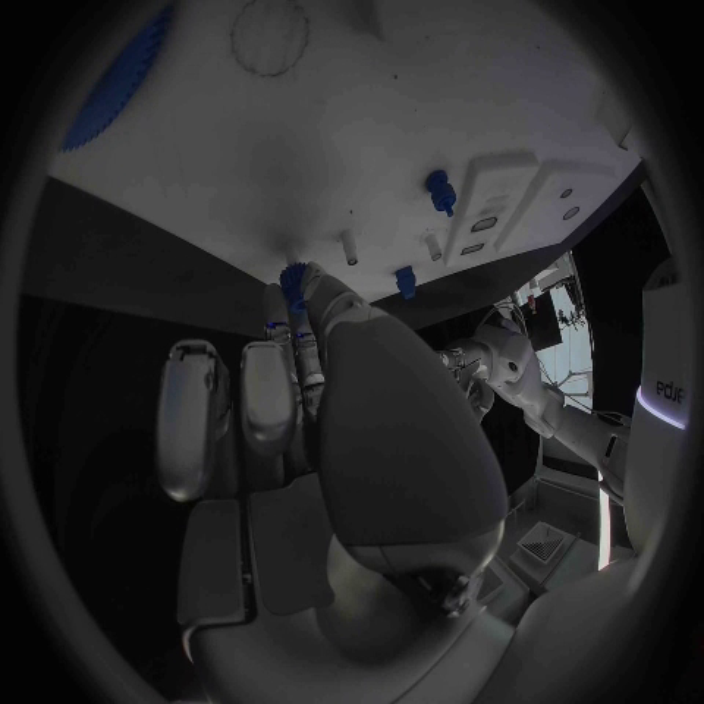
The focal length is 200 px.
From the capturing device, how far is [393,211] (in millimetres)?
118

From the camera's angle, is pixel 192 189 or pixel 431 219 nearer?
pixel 192 189

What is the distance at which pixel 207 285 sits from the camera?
132mm

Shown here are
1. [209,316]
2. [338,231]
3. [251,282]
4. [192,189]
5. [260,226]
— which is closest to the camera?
[192,189]

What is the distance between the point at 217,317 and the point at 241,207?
0.464ft

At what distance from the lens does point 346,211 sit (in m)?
0.109

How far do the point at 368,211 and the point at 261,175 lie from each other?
0.068 metres

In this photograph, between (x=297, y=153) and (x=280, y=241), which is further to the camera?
(x=280, y=241)

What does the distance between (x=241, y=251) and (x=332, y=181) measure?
69mm

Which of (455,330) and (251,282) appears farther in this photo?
(455,330)

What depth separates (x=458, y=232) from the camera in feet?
0.445

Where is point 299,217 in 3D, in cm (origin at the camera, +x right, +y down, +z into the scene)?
(-2.8, -6.3, 10.3)

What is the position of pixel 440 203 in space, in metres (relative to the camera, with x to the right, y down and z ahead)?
(0.053, -0.067, 0.092)

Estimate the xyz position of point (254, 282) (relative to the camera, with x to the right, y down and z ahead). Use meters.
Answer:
(-0.079, -0.047, 0.152)

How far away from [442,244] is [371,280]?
8.1cm

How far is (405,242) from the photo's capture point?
0.154m

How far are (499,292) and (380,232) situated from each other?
1.547 ft

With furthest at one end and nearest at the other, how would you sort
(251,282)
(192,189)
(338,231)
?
(251,282), (338,231), (192,189)

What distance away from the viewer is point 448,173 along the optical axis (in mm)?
91

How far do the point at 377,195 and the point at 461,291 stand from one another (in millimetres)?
308

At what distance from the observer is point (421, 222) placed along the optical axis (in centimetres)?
13.2

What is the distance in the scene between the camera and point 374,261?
17.5 centimetres

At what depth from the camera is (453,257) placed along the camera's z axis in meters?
0.174
